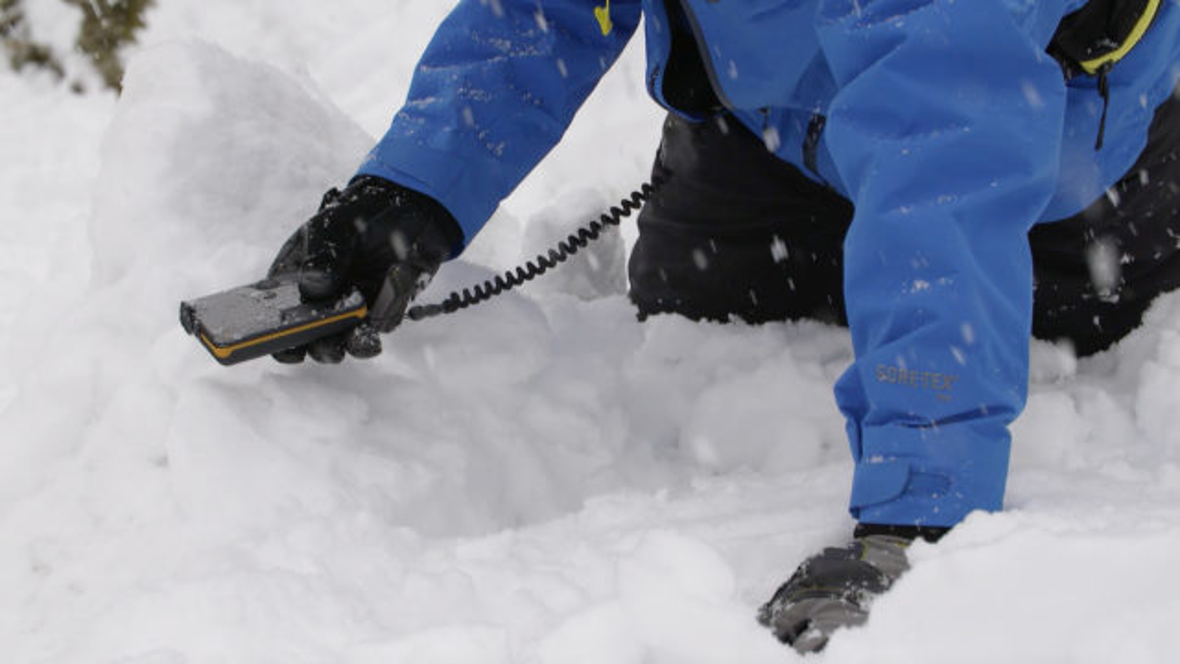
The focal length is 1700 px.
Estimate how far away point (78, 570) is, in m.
0.975
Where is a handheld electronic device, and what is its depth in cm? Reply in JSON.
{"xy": [266, 320], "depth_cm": 104.6}
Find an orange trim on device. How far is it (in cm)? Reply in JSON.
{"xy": [277, 334], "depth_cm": 104.0}
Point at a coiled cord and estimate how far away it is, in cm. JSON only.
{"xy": [539, 260], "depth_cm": 126.3}
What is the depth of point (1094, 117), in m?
1.067
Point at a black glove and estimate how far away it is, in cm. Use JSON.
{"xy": [367, 259], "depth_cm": 113.0}
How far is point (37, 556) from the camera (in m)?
0.997
